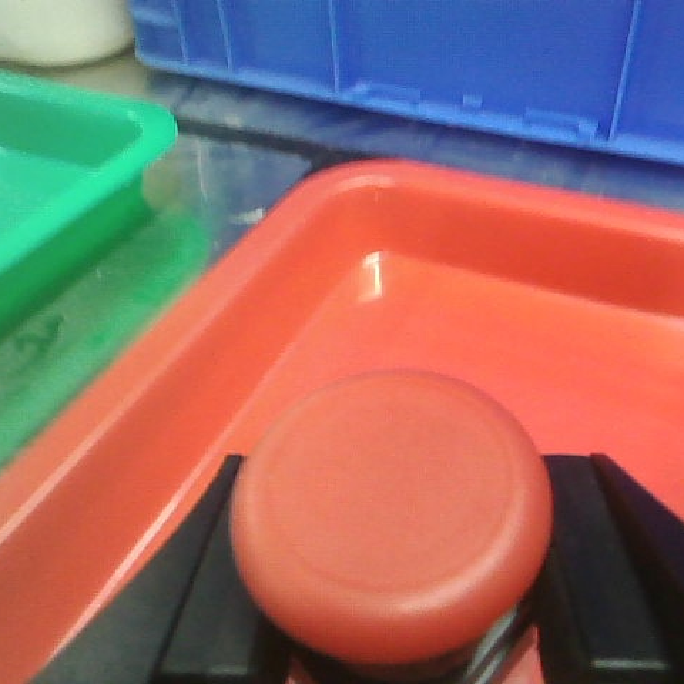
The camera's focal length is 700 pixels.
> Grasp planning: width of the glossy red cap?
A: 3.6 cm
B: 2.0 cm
A
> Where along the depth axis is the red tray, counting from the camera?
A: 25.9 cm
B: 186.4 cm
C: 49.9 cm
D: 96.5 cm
A
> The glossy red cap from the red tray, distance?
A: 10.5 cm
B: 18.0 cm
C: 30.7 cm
B
